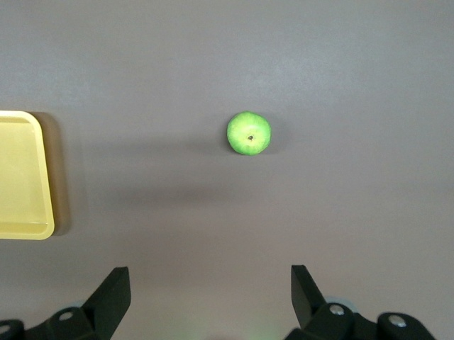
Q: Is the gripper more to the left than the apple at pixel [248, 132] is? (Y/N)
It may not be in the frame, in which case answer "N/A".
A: Y
